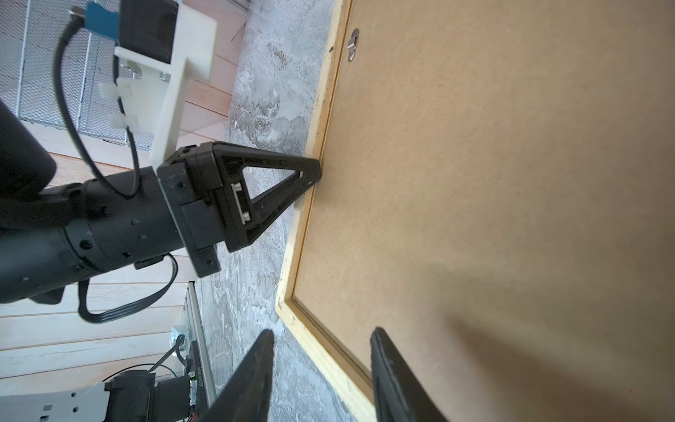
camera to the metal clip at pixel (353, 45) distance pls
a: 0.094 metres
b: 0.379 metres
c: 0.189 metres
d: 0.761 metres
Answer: c
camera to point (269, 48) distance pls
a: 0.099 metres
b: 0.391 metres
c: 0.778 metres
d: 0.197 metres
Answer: b
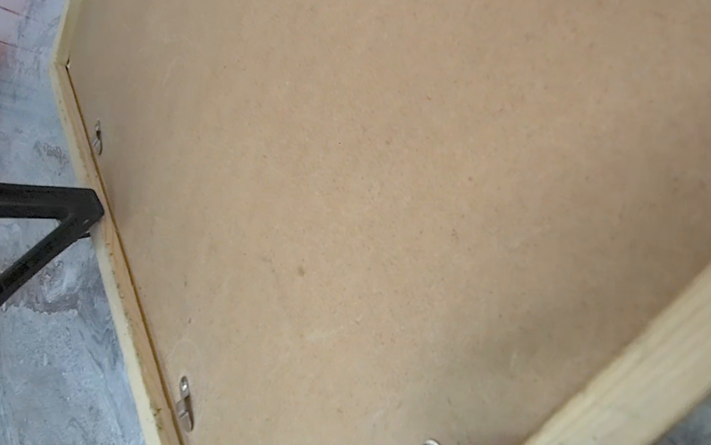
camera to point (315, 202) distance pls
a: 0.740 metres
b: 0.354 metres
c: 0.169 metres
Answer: c
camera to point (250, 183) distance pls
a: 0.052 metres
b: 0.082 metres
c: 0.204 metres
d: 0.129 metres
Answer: c
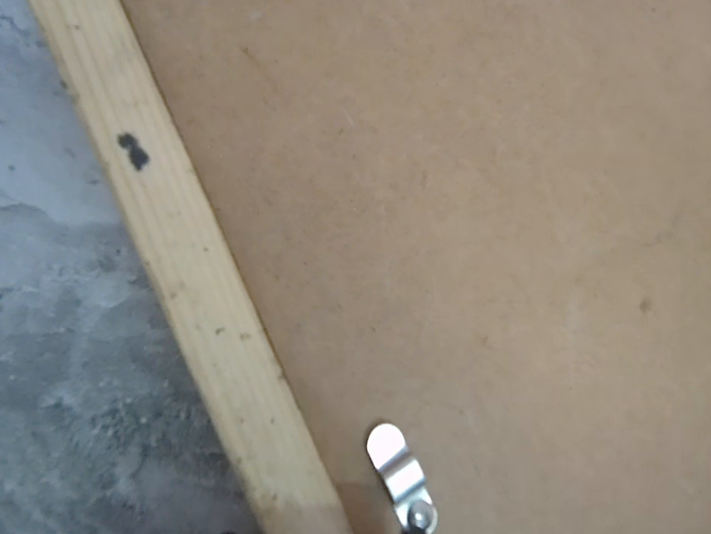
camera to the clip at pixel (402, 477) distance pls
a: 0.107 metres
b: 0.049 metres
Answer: a
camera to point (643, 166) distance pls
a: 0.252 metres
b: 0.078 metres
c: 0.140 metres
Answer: c
